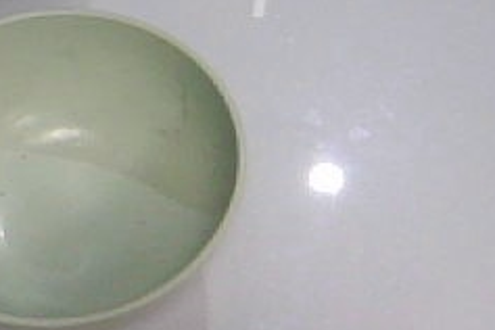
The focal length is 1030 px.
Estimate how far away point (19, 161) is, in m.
0.410
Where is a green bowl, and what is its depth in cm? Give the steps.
Location: (57, 157)
Opposite edges: (55, 13), (55, 326)
Apparent size = 326 - 13 = 313 px
True size ≈ 11.9 cm
Depth = focal length * true size / apparent size = 1030 * 11.9 / 313 = 39.2 cm
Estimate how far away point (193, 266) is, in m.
0.342
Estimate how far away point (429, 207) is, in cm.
42.6
